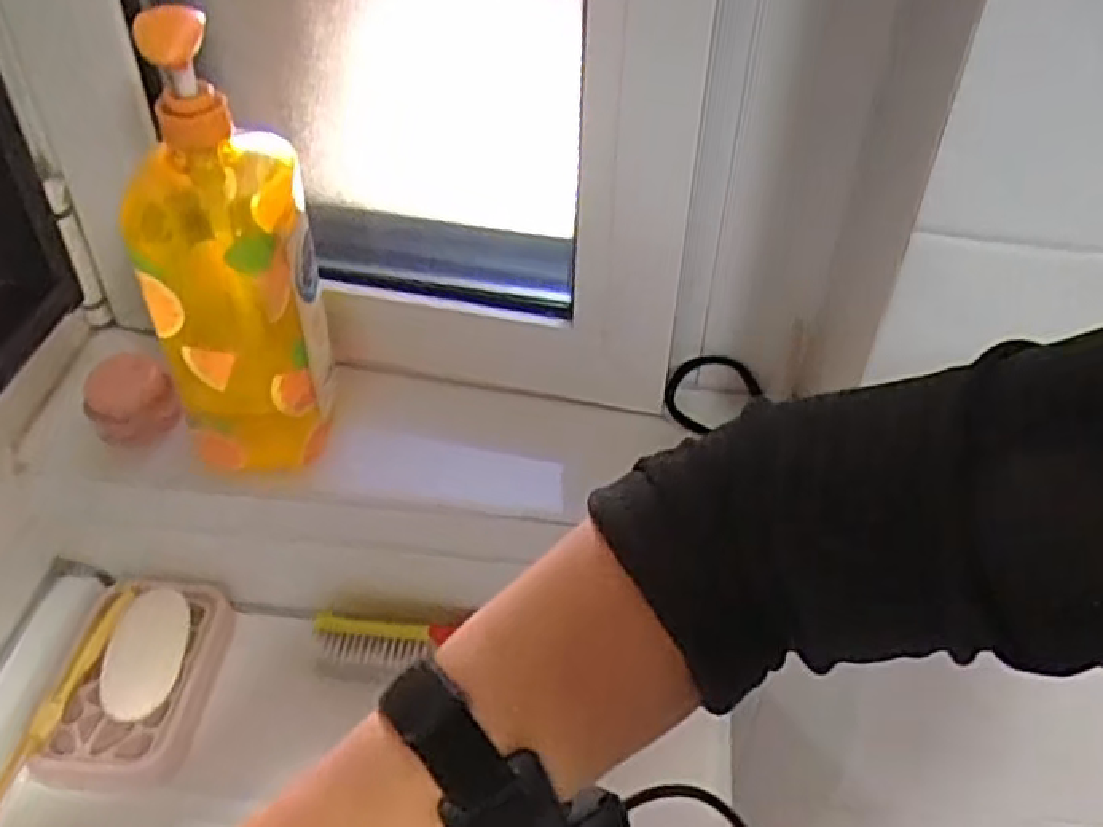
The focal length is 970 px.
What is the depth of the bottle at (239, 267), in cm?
56.6
